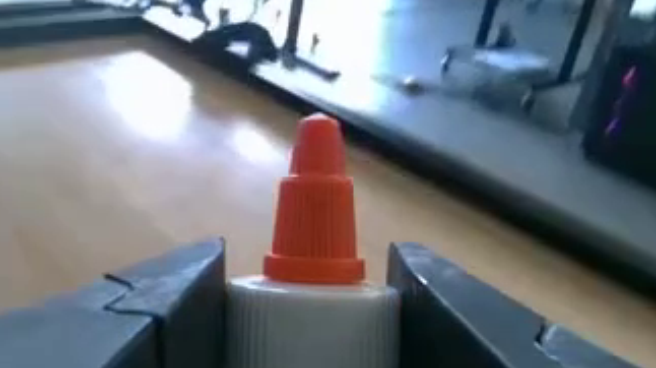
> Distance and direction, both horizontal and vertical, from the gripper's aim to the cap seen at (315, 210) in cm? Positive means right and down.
(-0.1, -1.3)
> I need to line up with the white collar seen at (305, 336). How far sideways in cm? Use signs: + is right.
-0.3
